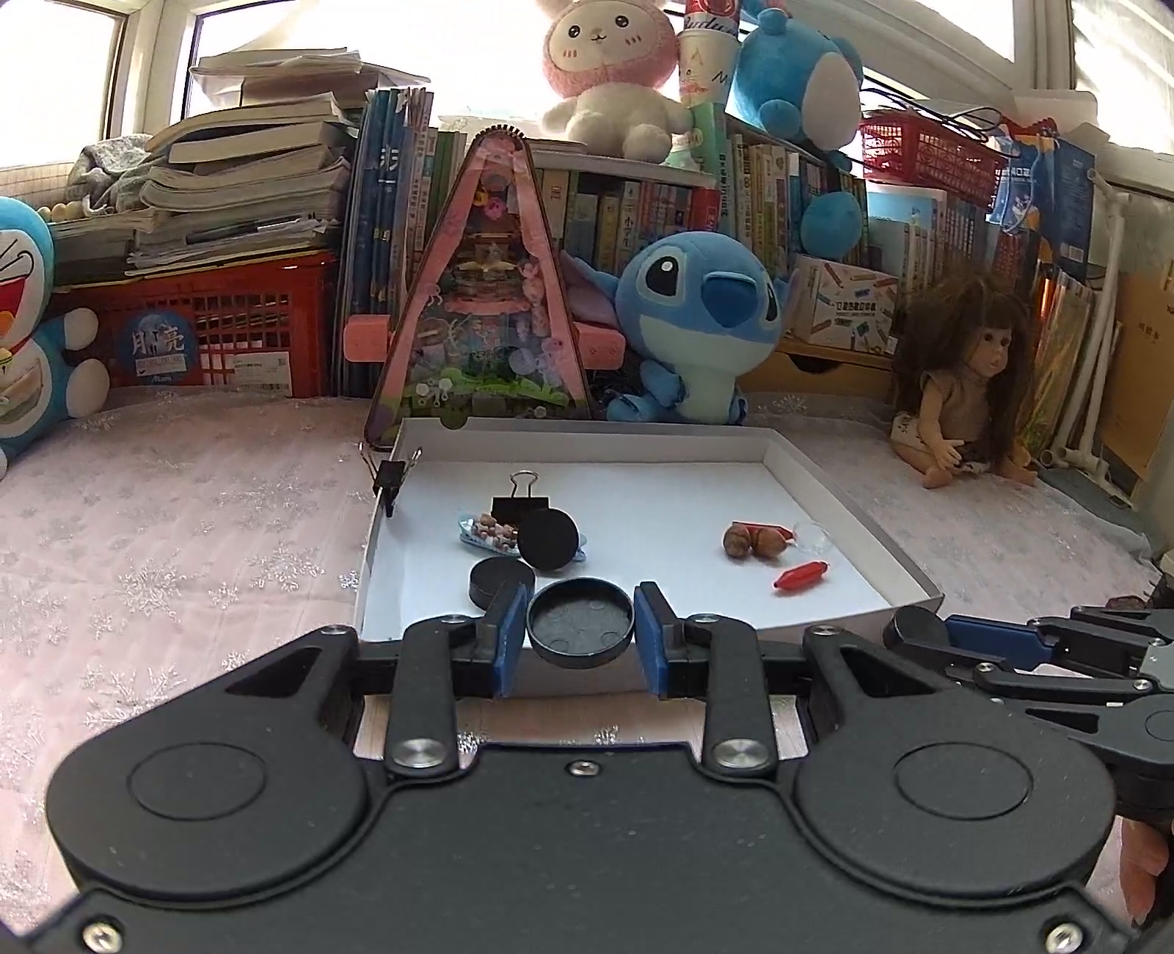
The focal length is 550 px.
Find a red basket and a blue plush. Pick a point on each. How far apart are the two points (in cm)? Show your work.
Red basket: at (910, 147), depth: about 51.9 cm
Blue plush: at (698, 310), depth: about 41.0 cm
Offset across the image: about 43.2 cm
Depth offset = 51.9 - 41.0 = 10.9 cm
Distance = sqrt(offset across the image^2 + depth offset^2) = sqrt(43.2^2 + 10.9^2) = 44.6 cm
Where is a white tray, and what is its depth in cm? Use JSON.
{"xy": [654, 494], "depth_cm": 39.3}
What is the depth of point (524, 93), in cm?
55.3
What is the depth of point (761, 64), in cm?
47.4
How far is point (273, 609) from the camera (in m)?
0.24
